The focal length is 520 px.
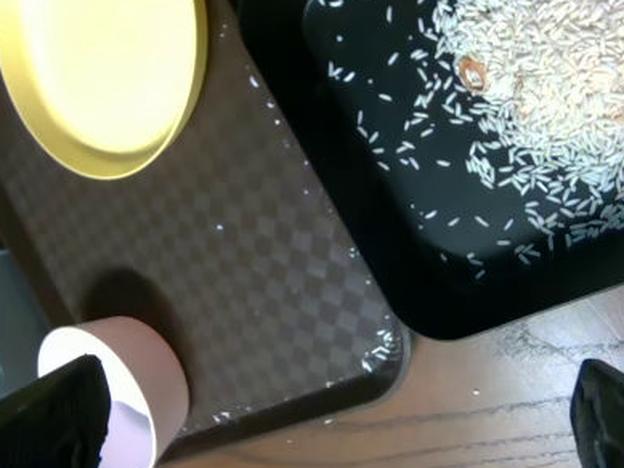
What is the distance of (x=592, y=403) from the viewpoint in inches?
3.78

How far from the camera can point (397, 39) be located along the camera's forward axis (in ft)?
0.780

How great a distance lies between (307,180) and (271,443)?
19.0cm

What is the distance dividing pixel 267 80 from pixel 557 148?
133 mm

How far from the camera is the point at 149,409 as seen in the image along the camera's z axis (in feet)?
1.108

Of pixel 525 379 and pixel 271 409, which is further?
pixel 271 409

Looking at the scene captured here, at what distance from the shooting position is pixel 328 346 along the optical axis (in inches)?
12.20

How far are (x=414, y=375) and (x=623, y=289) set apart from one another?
116 millimetres

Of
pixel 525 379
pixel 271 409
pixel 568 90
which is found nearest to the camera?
pixel 568 90

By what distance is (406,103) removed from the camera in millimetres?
244

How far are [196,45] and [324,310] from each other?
16.3 cm

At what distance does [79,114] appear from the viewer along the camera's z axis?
0.359 meters

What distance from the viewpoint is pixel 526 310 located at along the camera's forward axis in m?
0.211

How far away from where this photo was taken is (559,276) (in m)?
0.218

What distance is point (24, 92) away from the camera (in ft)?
1.198

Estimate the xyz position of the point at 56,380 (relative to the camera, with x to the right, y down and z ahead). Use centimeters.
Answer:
(-4.3, 2.5, 9.1)

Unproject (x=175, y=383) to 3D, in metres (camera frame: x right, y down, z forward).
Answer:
(-0.094, 0.103, 0.368)

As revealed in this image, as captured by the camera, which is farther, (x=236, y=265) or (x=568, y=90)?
(x=236, y=265)

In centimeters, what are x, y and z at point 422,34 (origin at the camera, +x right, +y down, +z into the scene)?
(5.1, -9.1, 23.1)

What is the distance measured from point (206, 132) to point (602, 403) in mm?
264

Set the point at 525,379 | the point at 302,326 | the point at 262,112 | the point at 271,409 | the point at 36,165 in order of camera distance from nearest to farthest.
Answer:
the point at 525,379
the point at 262,112
the point at 302,326
the point at 271,409
the point at 36,165

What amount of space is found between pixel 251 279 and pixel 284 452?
0.409 ft

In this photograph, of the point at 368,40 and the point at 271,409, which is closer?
the point at 368,40
